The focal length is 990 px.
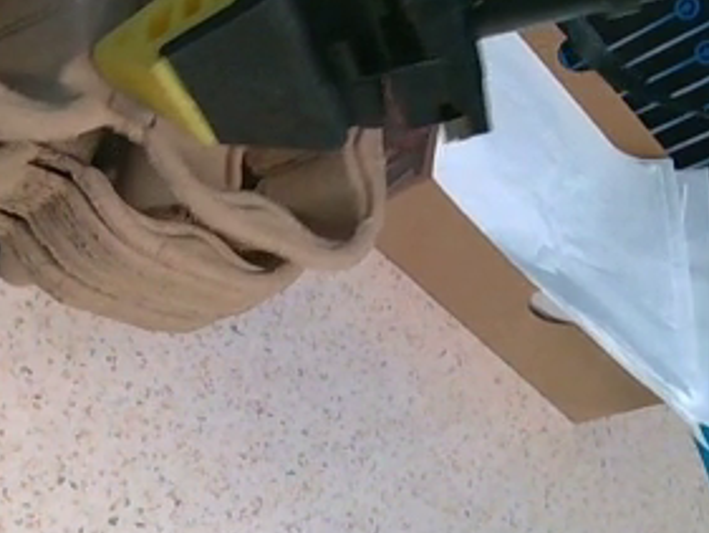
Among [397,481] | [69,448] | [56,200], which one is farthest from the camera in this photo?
[397,481]

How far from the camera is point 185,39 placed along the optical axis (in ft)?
0.761

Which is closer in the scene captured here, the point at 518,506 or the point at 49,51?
the point at 49,51

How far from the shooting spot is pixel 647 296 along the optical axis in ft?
2.029

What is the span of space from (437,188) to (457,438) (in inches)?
5.32

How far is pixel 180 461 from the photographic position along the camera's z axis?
395 mm

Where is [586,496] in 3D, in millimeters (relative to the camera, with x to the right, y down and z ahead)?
(134, 135, 605)

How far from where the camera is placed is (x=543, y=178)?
2.021 ft

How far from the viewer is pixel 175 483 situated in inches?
15.31

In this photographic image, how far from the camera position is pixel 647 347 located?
1.903 feet

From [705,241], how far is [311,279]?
0.299 metres

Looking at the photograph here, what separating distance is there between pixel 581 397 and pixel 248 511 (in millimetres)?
258

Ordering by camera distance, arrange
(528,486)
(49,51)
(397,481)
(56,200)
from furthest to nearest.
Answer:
(528,486), (397,481), (56,200), (49,51)

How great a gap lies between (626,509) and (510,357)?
13.1 cm

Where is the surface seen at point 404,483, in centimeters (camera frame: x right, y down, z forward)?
(2.3, 10.6, 49.1)

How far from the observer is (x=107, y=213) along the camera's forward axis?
0.963ft

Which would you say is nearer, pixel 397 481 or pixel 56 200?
pixel 56 200

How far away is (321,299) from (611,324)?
0.577ft

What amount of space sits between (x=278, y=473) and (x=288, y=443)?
1.6 cm

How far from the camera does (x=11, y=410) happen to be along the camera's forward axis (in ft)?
1.133

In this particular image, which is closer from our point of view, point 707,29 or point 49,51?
point 49,51

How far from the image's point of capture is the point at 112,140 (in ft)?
0.975

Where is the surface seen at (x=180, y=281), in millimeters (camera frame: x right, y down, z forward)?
(-57, 5, 316)
